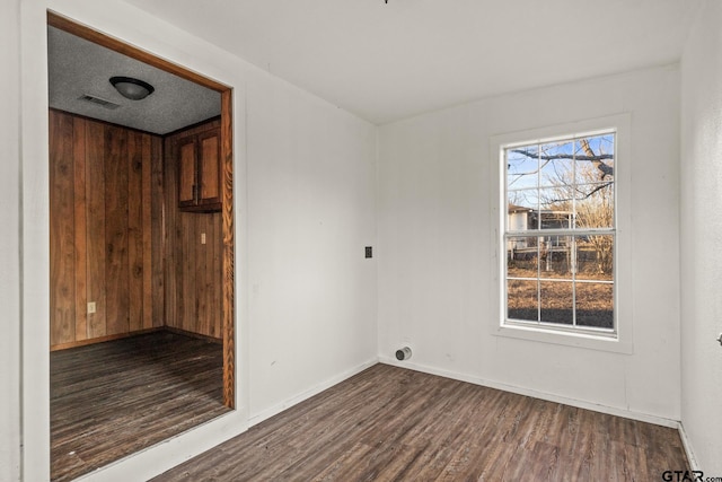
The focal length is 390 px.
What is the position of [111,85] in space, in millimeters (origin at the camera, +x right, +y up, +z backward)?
(-2167, 1350, -3357)

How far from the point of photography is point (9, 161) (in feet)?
5.47

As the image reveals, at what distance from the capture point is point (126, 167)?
479cm

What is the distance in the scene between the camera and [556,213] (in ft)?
10.8

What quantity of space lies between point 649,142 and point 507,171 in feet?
3.33

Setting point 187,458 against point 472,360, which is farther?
point 472,360

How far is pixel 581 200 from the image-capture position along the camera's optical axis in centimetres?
326

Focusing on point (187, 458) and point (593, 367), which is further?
point (593, 367)

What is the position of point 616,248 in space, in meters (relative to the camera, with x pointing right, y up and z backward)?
(1.90, -0.06, -2.88)

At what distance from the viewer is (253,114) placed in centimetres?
277

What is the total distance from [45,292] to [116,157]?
11.5ft

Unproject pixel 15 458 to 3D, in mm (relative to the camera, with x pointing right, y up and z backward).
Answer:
(-1474, -928, -1650)

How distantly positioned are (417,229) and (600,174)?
1628 millimetres

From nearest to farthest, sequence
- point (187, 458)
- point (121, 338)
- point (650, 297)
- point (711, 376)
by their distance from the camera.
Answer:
point (711, 376) → point (187, 458) → point (650, 297) → point (121, 338)

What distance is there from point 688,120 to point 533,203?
1.19 metres

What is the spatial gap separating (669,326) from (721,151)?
1595 mm

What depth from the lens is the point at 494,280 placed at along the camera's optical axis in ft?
11.0

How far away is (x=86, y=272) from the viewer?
14.4 ft

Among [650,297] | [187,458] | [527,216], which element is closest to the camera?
[187,458]

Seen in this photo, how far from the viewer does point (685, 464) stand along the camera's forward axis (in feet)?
7.20

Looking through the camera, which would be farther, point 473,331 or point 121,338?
point 121,338

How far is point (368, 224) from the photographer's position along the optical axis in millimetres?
4016

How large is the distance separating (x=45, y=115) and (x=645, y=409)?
4.00 metres
